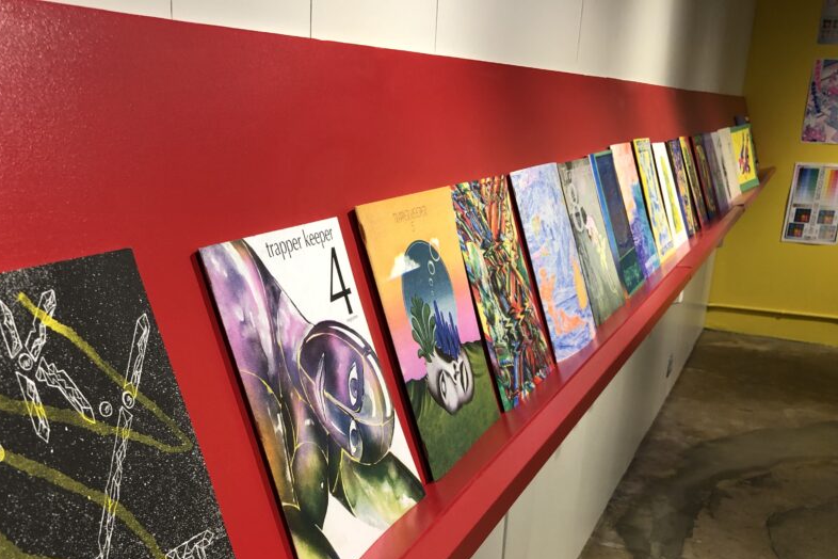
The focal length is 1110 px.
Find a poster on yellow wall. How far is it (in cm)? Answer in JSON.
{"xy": [817, 203], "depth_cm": 429.3}
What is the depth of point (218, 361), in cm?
83.8
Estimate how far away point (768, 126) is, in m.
4.336
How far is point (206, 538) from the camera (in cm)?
77.8
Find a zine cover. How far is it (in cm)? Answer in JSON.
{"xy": [316, 393], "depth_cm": 92.9}
